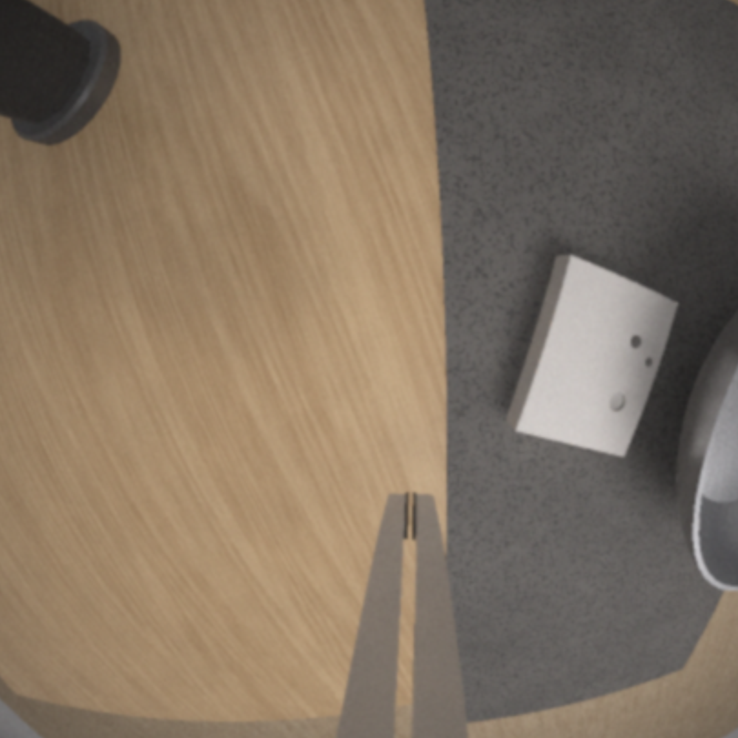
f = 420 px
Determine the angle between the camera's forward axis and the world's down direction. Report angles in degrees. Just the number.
13

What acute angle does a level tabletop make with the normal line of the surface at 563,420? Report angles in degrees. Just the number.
90

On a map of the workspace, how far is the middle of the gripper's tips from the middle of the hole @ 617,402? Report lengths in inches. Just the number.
4.8

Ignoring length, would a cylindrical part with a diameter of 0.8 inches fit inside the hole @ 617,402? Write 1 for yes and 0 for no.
0

